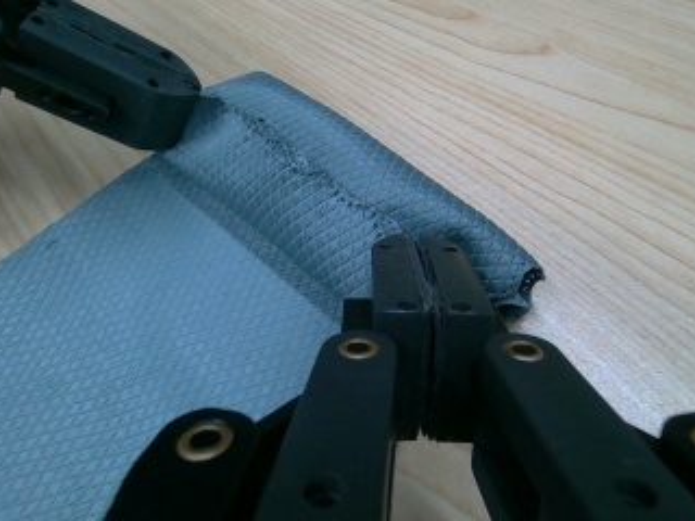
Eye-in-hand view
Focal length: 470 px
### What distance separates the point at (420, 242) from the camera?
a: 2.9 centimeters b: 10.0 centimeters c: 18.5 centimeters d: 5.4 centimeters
b

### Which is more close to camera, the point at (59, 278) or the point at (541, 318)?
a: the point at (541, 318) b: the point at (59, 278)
a

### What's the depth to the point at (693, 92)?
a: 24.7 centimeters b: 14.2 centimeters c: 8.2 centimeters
b

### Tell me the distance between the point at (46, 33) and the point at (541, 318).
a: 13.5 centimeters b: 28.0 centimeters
a

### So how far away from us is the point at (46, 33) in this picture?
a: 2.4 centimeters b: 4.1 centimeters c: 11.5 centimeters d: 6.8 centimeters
c

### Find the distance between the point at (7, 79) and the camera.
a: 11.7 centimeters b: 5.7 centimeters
a

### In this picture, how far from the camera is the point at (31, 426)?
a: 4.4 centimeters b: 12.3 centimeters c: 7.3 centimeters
b

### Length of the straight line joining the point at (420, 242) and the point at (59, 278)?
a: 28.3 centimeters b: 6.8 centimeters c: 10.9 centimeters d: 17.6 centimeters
c

